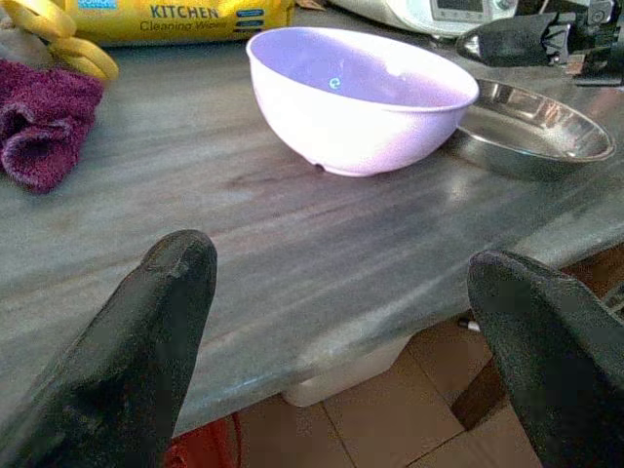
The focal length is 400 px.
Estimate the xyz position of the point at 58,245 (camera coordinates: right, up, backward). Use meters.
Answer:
(-0.115, -0.004, -0.175)

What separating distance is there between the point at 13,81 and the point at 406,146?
221 mm

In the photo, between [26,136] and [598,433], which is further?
[26,136]

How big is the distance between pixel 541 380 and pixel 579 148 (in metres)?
0.307

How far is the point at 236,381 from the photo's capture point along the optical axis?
0.141 metres

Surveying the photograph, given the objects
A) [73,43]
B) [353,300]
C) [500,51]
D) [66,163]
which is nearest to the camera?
[353,300]

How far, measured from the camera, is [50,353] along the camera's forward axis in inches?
5.39

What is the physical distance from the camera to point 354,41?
29.3 centimetres

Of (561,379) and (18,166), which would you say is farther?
(18,166)

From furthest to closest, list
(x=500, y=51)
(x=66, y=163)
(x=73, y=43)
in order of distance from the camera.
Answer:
(x=500, y=51)
(x=73, y=43)
(x=66, y=163)

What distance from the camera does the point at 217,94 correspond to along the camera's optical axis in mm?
323

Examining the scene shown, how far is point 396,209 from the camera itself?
9.20 inches

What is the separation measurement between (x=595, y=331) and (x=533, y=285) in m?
0.015

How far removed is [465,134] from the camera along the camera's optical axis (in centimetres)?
26.6

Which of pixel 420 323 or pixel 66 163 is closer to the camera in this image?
pixel 420 323

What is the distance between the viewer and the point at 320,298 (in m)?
0.174

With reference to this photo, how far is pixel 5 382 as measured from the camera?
0.128 meters

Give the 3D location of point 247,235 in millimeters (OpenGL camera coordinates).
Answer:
(-34, 1, -197)

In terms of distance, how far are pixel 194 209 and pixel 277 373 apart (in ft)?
0.334

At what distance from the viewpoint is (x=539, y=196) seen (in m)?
0.272

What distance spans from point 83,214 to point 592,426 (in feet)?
0.685

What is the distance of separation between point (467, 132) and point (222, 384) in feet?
0.732

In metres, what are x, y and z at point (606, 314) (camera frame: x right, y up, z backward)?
(0.050, -0.013, -0.067)
